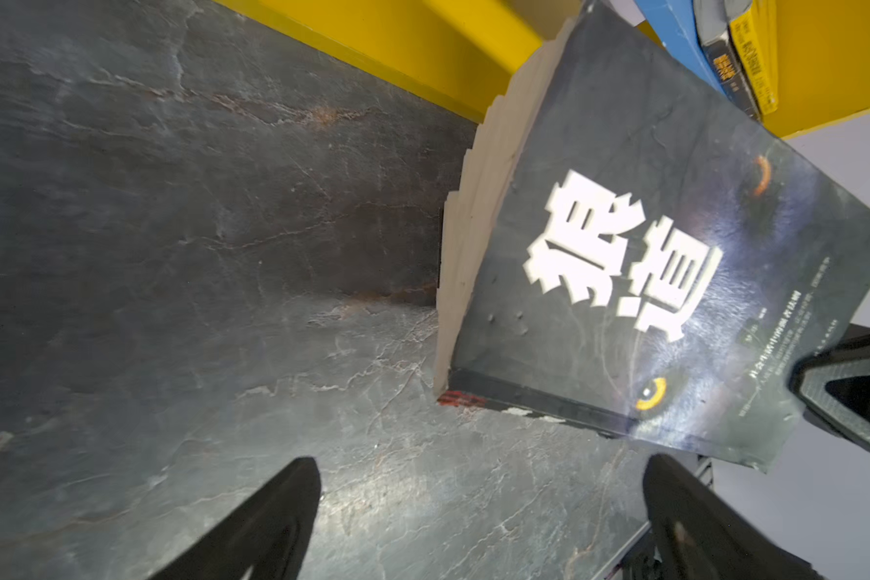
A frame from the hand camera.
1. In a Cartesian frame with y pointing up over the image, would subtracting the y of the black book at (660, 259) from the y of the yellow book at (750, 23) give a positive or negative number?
Positive.
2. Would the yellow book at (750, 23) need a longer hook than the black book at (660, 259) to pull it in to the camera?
Yes.
